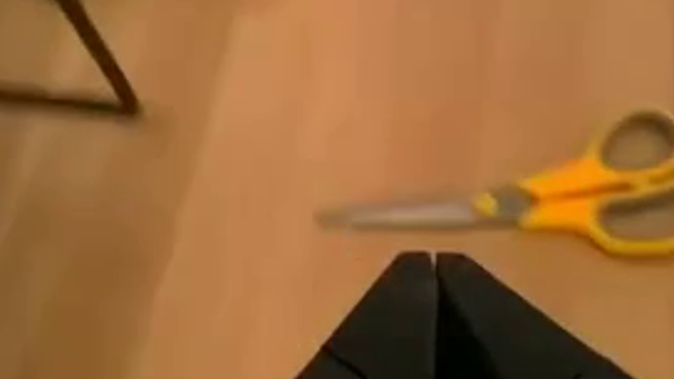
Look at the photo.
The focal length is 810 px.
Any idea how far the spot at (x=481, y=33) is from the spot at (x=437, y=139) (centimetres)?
7.0 centimetres

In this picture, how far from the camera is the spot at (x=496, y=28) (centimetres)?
43.0 centimetres

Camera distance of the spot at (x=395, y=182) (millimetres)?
398 millimetres

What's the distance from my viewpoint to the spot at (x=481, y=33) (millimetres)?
429 millimetres

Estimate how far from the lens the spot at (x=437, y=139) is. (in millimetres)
405 millimetres

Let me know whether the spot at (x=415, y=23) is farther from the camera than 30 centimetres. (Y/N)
Y

